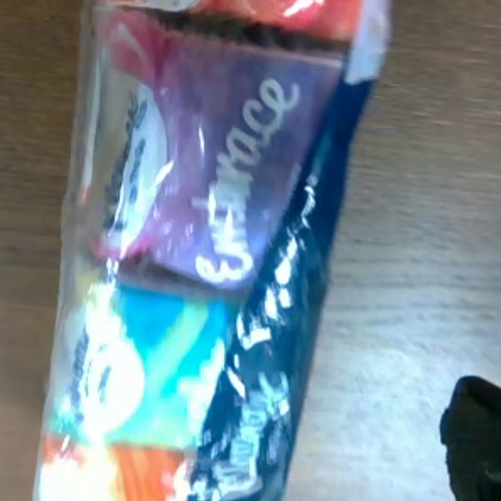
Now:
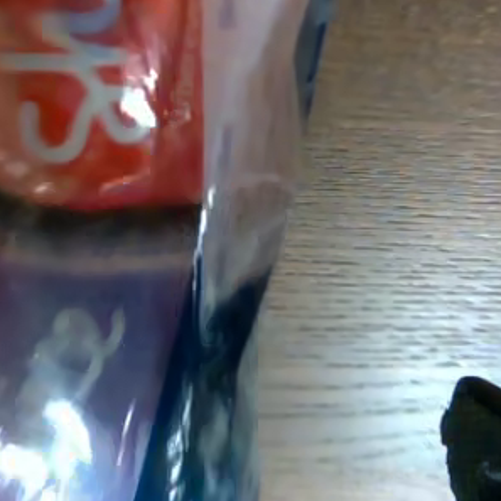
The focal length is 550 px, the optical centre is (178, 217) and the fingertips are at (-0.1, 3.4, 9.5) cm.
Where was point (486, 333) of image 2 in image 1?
[468, 222]
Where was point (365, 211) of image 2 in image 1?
[391, 117]
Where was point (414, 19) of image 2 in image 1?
out of view
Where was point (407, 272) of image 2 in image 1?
[416, 168]
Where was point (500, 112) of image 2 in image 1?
[490, 48]
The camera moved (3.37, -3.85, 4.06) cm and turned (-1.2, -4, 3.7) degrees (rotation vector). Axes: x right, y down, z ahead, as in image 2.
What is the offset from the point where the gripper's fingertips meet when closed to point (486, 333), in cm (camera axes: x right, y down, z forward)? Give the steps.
Same point in image 1: (468, 222)
Lens distortion: small
With the camera's turn undone = (468, 222) rotated by (1.2, 4, -3.7) degrees = (518, 190)
Shift in y = 190 - 333 = -143 px
Pixels from centre = 190 - 217 = -27 px
Depth = (focal length × move down - pixels from centre × move ahead) / shift = (550 × (-3.85) - (-27) × 4.06) / (-143) = (-2117.5 - (-109.62)) / (-143) = -2007.88 / (-143) = 14.0 cm
Right of the camera = (x - centre x) × depth / focal length = (486 - 178) × 14.0 / 550 = 7.8 cm
Down from the camera = (y - centre y) × depth / focal length = (333 - 217) × 14.0 / 550 = 3.0 cm
Offset = (right, down, depth) - fingertips = (7.8, 3.0, 14.0) - (-0.1, 3.4, 9.5) = (7.9, -0.4, 4.5) cm
Would the fingertips close on that exact spot? no
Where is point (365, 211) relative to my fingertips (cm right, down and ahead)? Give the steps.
Same point in image 1: (391, 117)
Lens distortion: small
With the camera's turn undone = (391, 117) rotated by (1.2, 4, -3.7) degrees = (430, 87)
Shift in y = 87 - 211 = -124 px
Pixels from centre = 87 - 217 = -130 px
Depth = (focal length × move down - pixels from centre × move ahead) / shift = (550 × (-3.85) - (-130) × 4.06) / (-124) = (-2117.5 - (-527.8)) / (-124) = -1589.7 / (-124) = 12.8 cm
Right of the camera = (x - centre x) × depth / focal length = (365 - 178) × 12.8 / 550 = 4.4 cm
Down from the camera = (y - centre y) × depth / focal length = (211 - 217) × 12.8 / 550 = -0.1 cm
Offset = (right, down, depth) - fingertips = (4.4, -0.1, 12.8) - (-0.1, 3.4, 9.5) = (4.5, -3.5, 3.3) cm
Would the fingertips close on that exact spot? no
